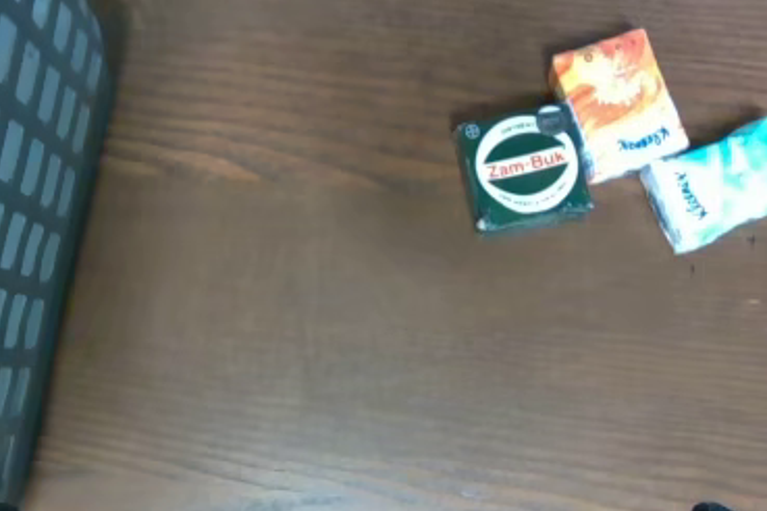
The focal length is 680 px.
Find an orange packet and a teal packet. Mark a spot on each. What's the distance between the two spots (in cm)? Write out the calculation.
Orange packet: at (605, 75), depth ≈ 37.2 cm
Teal packet: at (730, 181), depth ≈ 35.4 cm
Difference across the image ≈ 8.6 cm
Depth difference = 37.2 − 35.4 = 1.8 cm
Total distance = √(difference across the image² + depth difference²) = √(8.6² + 1.8²) = 8.8 cm
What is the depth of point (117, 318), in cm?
40.2
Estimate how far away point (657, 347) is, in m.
0.379
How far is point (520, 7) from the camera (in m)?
0.409
